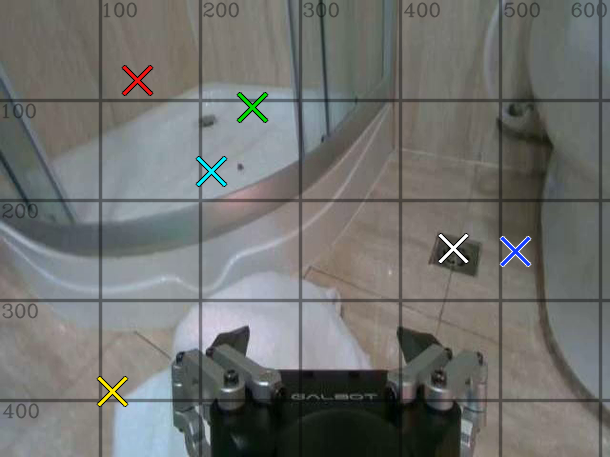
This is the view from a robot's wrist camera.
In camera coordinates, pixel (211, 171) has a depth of 88.5 cm.
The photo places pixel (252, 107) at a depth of 110.0 cm.
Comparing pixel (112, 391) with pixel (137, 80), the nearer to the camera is pixel (112, 391).
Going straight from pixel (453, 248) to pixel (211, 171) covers 65.3 cm.
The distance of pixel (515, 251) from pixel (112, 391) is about 81.3 cm.
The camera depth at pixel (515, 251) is 65.9 cm.
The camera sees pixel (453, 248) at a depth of 68.6 cm.
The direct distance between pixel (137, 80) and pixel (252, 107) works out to 39.2 cm.
